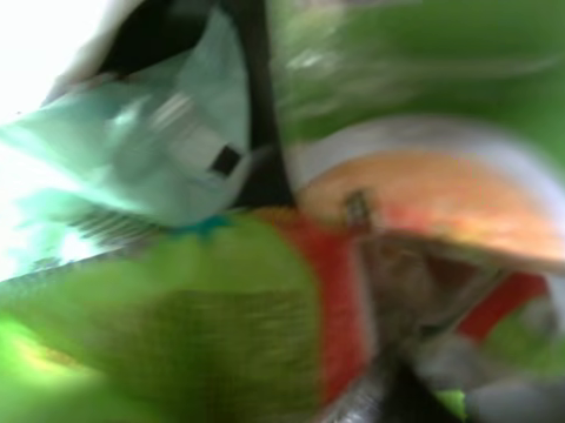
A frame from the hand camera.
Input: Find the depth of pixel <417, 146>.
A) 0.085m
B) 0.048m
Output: A
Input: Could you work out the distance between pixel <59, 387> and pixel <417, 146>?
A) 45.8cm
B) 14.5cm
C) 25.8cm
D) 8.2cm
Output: D
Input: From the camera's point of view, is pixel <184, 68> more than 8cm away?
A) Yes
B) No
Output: A
